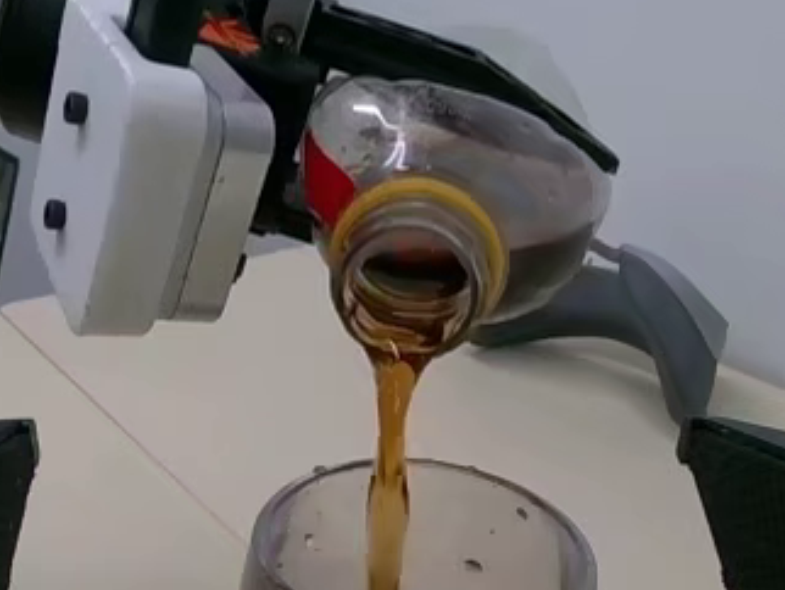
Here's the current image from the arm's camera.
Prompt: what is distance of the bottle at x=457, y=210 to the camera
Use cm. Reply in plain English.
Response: About 16.4 centimetres.

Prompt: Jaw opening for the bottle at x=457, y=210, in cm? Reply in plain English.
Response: My estimate is 5.7 centimetres.

